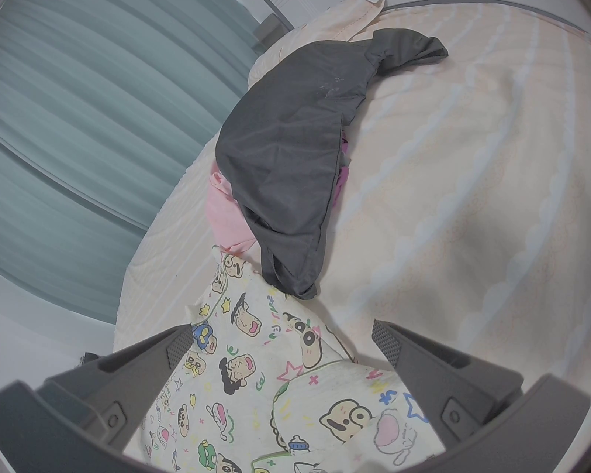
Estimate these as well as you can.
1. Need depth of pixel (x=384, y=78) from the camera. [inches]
9.3 inches
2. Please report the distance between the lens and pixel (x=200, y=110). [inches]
39.8 inches
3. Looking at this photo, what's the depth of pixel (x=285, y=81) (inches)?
10.6 inches
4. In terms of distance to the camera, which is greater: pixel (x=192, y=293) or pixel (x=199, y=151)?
pixel (x=199, y=151)
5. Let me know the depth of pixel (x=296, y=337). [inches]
6.4 inches
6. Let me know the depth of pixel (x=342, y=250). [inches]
7.3 inches
